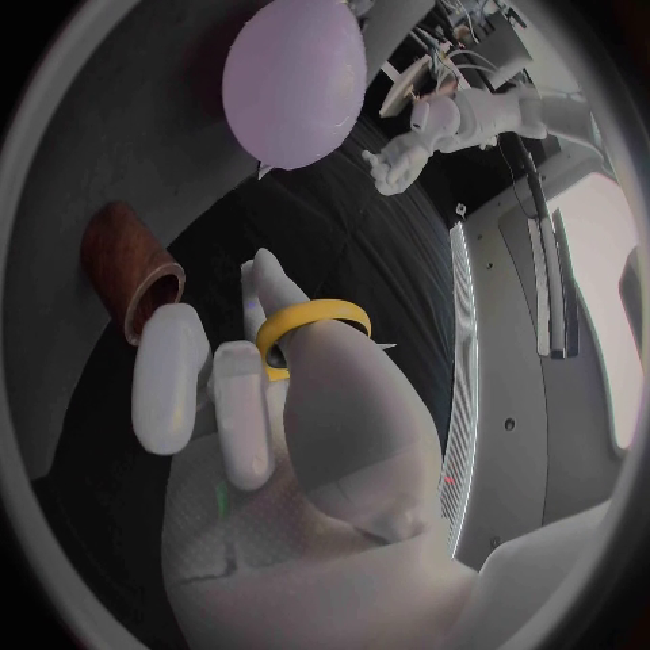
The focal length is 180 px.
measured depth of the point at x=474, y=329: 135.9 centimetres
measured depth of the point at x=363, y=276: 98.1 centimetres
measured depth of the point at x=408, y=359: 104.1 centimetres
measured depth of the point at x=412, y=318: 115.4 centimetres
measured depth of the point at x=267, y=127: 13.8 centimetres
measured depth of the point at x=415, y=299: 122.6 centimetres
